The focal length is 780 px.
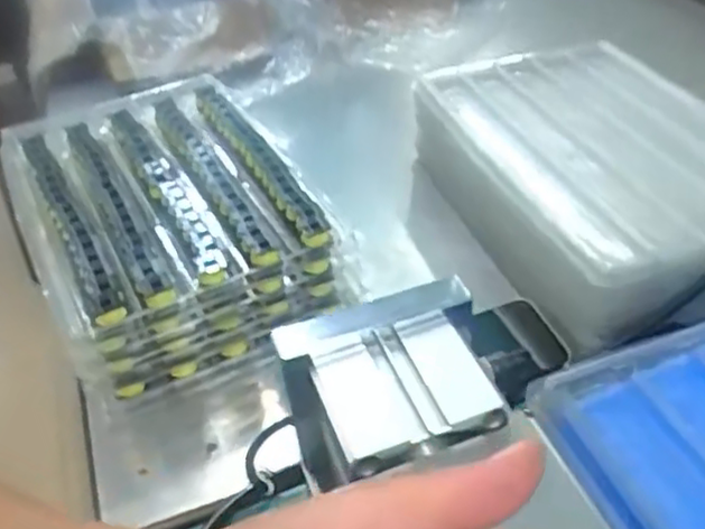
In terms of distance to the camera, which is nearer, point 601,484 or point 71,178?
point 601,484

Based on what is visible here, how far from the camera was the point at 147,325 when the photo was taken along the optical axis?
524 millimetres

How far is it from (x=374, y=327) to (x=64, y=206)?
12.45 inches

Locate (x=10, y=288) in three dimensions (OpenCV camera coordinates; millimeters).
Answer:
(-895, 63, 2078)

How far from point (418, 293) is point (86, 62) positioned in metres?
0.681

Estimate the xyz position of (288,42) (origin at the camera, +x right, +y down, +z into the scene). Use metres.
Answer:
(-0.075, -0.262, 0.918)

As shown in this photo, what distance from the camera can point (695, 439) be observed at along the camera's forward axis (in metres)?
0.345

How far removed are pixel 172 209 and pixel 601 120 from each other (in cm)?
35.6

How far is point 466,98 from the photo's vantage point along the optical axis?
0.687 metres

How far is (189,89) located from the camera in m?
0.730

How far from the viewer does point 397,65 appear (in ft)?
2.923

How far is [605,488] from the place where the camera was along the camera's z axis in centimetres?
32.6

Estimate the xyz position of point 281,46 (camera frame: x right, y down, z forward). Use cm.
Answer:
(-8.3, -25.7, 92.0)

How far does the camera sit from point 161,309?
0.514 m

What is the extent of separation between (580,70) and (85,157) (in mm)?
442

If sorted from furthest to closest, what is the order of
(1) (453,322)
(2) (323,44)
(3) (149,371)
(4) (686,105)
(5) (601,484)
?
(2) (323,44)
(4) (686,105)
(3) (149,371)
(1) (453,322)
(5) (601,484)

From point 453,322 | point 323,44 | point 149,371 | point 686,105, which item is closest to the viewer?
point 453,322

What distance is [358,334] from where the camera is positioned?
0.381 metres

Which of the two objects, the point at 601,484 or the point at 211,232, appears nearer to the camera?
the point at 601,484

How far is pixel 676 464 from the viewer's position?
333mm

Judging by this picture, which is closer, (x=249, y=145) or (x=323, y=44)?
(x=249, y=145)

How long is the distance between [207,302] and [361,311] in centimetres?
17.5

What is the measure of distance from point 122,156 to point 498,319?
0.339m
